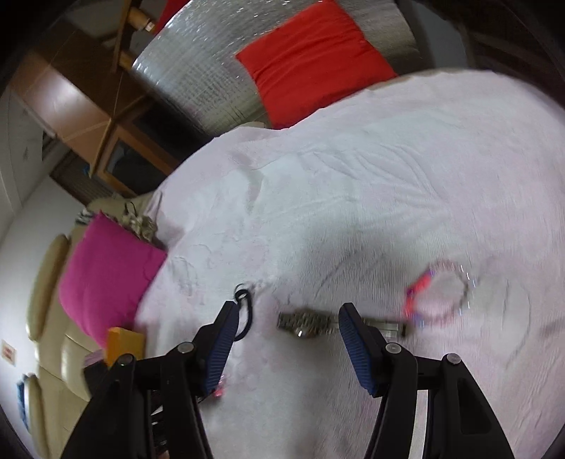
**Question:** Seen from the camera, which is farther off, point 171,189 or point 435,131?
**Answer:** point 171,189

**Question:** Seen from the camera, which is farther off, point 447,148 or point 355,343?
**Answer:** point 447,148

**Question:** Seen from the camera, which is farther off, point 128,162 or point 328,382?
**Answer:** point 128,162

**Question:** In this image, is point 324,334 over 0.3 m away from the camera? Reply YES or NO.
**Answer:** NO

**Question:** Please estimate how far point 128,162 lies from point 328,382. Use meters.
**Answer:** 1.094 m

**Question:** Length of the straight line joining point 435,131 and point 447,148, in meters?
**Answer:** 0.042 m

